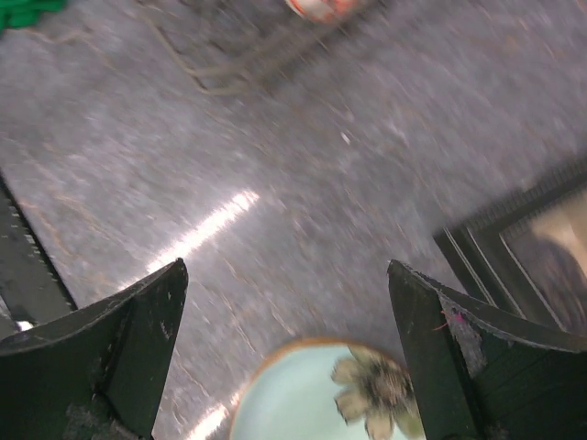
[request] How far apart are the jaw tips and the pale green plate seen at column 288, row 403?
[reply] ~24.2 cm
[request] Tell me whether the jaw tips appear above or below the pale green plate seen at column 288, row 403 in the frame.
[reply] Above
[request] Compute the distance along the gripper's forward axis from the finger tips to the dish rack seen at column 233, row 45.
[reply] ~35.8 cm
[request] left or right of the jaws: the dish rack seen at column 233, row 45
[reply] Left
